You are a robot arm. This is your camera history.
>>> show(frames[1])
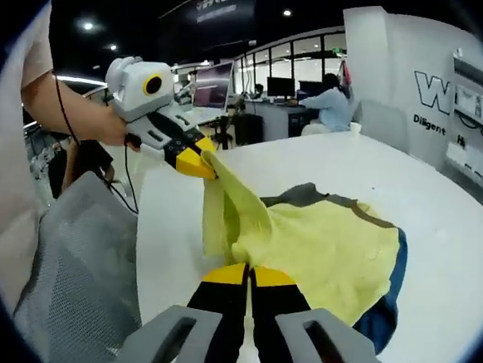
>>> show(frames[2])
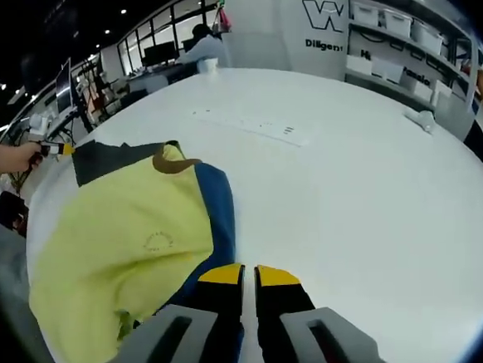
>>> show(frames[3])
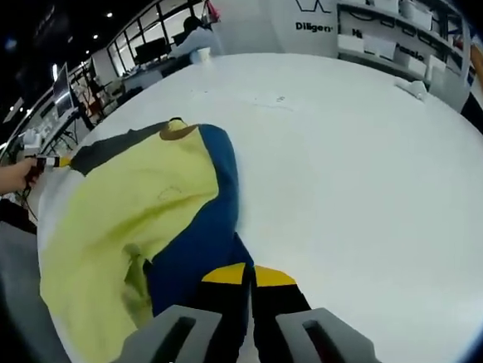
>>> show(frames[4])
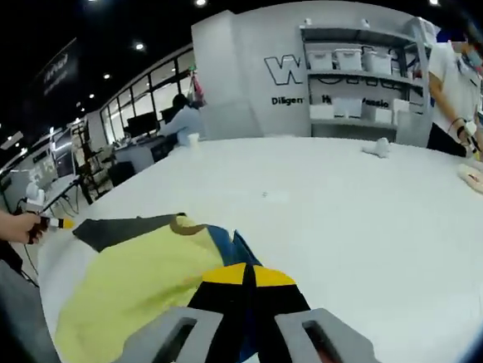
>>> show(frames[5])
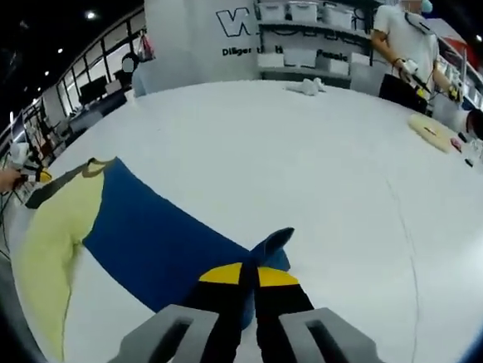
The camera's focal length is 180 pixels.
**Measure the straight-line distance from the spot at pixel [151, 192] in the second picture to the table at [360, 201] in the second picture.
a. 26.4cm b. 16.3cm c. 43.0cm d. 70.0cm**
a

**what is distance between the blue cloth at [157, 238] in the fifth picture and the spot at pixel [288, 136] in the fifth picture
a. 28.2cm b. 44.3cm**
a

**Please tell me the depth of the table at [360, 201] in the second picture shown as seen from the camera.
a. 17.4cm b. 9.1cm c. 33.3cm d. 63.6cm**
a

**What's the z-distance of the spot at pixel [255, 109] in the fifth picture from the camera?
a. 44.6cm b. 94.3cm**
a

